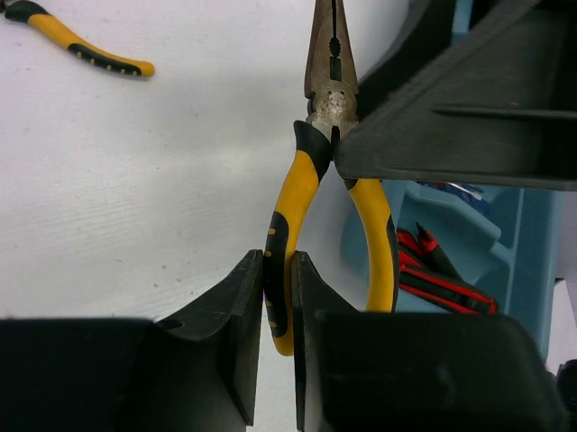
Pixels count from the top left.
- the depth at point [549, 84]? Tell me briefly.
- The photo places point [549, 84] at a depth of 11.3cm.
- How far is point [464, 173] from me, looking through this camera? Tell me briefly.
- The photo places point [464, 173] at a depth of 11.5cm.
- Give me the depth of point [41, 169]. Use a full sentence.
- From where the picture was taken, point [41, 169] is about 24.2cm away.
- Give the depth of point [348, 229] relative to the camera. Tell me briefly.
- The depth of point [348, 229] is 36.6cm.
- What's the depth of the teal tray seen at [532, 252] in this frame? Use a full sentence.
- The estimated depth of the teal tray seen at [532, 252] from the camera is 44.9cm.
